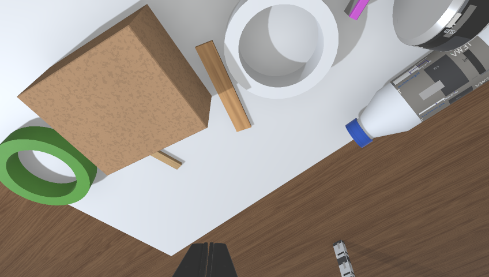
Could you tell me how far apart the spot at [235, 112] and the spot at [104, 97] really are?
13.4 centimetres.
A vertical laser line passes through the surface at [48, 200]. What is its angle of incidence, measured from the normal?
0 degrees.
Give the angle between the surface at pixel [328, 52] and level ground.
0 degrees.
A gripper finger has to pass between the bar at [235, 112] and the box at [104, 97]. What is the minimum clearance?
0.8 centimetres.
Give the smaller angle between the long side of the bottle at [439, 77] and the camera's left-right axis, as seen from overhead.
45 degrees.
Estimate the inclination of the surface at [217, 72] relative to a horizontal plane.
0 degrees.
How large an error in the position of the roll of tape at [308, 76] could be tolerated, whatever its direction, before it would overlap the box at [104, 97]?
3.7 centimetres.
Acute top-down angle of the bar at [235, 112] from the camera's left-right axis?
69 degrees.
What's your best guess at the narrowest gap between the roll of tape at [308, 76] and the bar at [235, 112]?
0.8 centimetres.
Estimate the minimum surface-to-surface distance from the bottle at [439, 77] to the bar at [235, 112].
10.2 centimetres.
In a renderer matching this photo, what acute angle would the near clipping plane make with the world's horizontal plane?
37 degrees.
